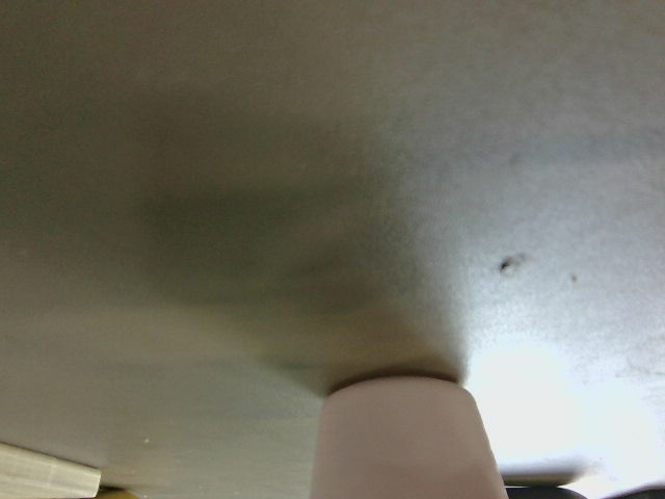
<question>Camera-to-pixel x=67, y=100 range? Give it in centimeters. Round it.</question>
<answer>Around 6 centimeters.</answer>
<question>Estimate the camera's range to pixel x=646, y=309. Give it in centimeters. Round it.</question>
<answer>Around 12 centimeters.</answer>
<question>What is the distance between pixel x=192, y=419 and pixel x=213, y=277, measured point to point? Give it in centimeters. Round it.</question>
<answer>Around 13 centimeters.</answer>
<question>Figure out the depth difference between pixel x=192, y=419 and the closer pixel x=213, y=277
Give it in centimeters. Round it.</question>
<answer>Around 11 centimeters.</answer>
<question>what is distance of pixel x=565, y=78 to the camera
Give it in centimeters. Round it.</question>
<answer>Around 6 centimeters.</answer>
